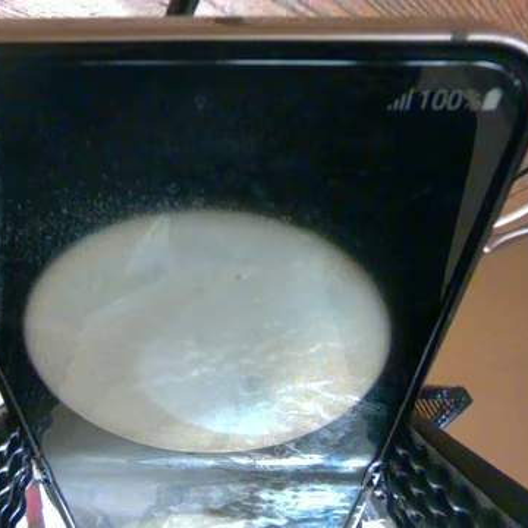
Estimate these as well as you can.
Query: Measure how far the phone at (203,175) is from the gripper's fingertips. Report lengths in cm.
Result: 5.9cm
